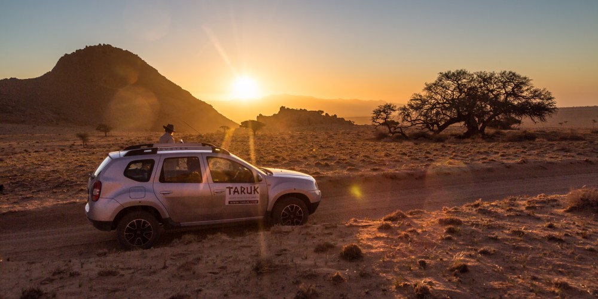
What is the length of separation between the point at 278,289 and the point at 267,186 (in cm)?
305

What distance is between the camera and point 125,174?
7.19 metres

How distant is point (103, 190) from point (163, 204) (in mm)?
1083

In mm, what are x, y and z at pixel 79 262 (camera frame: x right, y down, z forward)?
(-3679, 1902, 6398)

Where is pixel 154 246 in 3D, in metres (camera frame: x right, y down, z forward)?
(-2.83, 1.90, 7.47)

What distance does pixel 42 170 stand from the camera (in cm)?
1781

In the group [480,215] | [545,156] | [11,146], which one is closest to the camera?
[480,215]

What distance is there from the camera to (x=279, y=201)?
27.1 feet

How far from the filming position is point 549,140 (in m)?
35.2

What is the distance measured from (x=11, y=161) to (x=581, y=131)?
5883cm

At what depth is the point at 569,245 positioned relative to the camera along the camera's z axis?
6.74 metres

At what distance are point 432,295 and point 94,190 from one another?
5.99 meters

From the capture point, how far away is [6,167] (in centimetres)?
1912

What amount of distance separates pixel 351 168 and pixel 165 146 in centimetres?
1104

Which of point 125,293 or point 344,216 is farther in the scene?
point 344,216

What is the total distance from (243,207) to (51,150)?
28.2 meters

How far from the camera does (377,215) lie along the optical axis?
1008 centimetres

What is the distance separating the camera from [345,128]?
71625 mm

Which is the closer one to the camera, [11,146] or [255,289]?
[255,289]

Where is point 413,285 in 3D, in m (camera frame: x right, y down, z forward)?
(1.55, 1.85, 5.18)

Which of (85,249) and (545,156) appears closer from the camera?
(85,249)

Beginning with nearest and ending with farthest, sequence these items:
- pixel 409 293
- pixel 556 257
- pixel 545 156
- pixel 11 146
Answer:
1. pixel 409 293
2. pixel 556 257
3. pixel 545 156
4. pixel 11 146

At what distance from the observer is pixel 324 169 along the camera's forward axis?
708 inches
